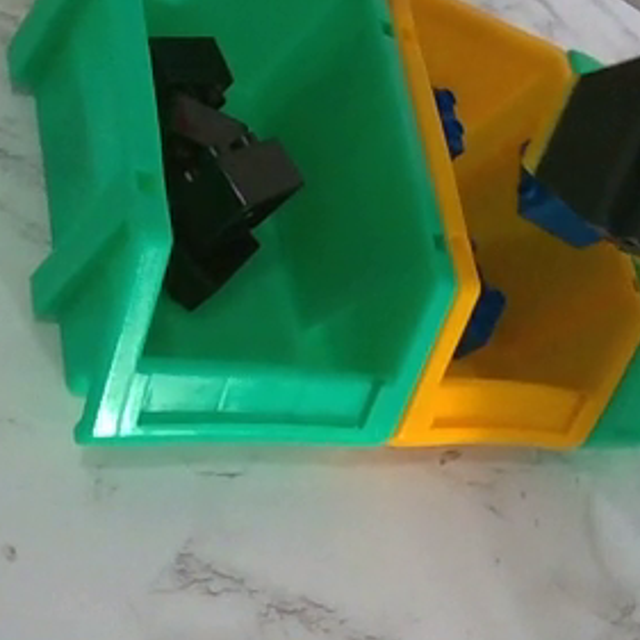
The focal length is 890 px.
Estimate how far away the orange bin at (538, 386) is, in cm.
39.3
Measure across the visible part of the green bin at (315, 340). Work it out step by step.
Actual size ~ 13.0 cm
Edge pixels: (46, 185), (420, 149)
Size in the image = sqrt((420 - 46)**2 + (185 - 149)**2) = 376 px
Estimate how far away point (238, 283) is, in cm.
34.6
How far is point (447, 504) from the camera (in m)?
0.385
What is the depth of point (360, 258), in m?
0.327
